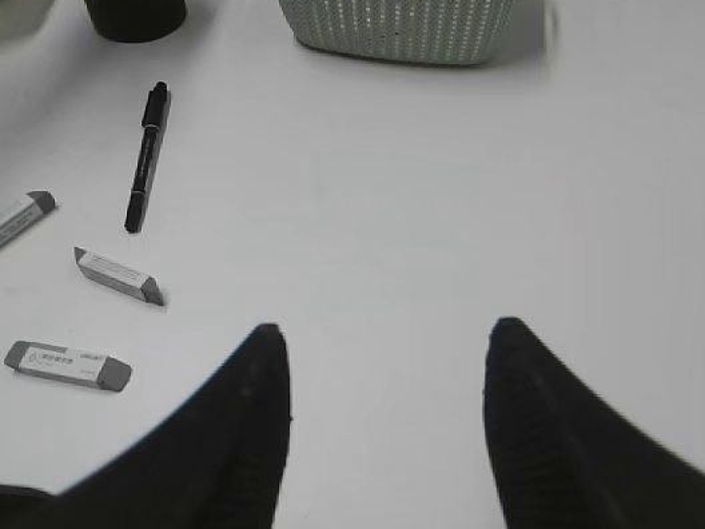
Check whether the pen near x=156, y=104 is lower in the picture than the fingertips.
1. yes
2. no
2.

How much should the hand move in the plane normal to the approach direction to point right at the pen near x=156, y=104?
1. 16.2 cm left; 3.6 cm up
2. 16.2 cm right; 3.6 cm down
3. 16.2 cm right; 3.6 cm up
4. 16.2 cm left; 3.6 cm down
4.

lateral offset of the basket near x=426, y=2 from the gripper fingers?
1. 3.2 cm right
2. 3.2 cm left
1.

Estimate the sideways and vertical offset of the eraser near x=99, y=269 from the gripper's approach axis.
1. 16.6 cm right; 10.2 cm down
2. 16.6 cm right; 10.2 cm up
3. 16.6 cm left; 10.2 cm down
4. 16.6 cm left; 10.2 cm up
3.

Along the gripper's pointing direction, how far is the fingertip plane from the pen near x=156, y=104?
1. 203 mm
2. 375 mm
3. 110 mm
2.

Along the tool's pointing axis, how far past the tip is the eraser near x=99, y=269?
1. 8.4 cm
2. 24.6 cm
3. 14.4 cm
2.

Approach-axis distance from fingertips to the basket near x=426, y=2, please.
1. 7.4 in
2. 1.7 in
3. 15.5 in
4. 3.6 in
3.

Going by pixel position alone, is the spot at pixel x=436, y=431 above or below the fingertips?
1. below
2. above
1.

